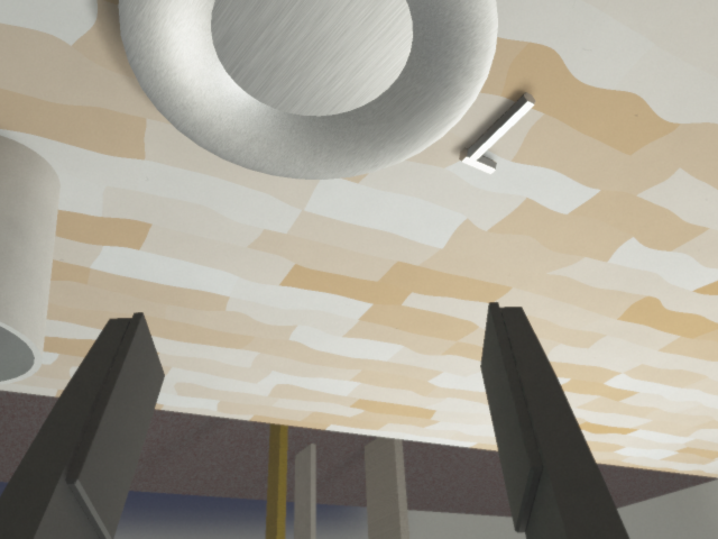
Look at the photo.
depth from camera for the plate near 311,76
Answer in cm. -> 25.7 centimetres
Would you say the hex key near 495,134 sits under 13 centimetres away from the camera? -> Nope
What is the direct line distance between the hex key near 495,134 and the plate near 311,76, in cm? -> 9.0 centimetres
Would you say the spot at 531,65 or the spot at 238,176 is farther from the camera? -> The spot at 238,176
